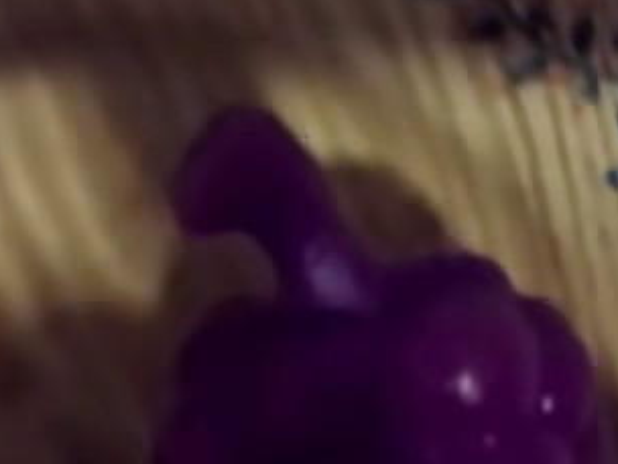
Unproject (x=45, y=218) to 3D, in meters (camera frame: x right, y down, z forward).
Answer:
(-0.061, -0.003, 0.176)

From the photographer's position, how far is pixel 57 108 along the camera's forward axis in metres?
0.171

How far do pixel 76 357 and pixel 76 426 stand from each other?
19 mm

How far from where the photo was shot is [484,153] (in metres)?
0.162

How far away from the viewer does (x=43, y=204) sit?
176 millimetres

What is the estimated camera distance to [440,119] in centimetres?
16.2

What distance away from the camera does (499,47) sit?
15.7cm

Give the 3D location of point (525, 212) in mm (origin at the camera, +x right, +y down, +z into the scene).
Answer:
(46, -4, 163)

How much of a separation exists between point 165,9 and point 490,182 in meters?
0.079

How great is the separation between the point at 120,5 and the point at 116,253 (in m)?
0.056

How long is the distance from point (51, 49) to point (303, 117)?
60mm

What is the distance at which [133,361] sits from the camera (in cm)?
18.1

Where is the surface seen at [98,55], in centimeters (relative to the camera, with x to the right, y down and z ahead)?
(-4.7, -3.9, 16.7)

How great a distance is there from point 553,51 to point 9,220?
5.06 inches

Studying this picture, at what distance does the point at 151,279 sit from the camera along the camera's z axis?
0.578 feet

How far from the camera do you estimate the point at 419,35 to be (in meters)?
0.159

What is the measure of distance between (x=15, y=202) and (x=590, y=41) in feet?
0.439

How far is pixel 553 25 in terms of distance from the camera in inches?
6.09
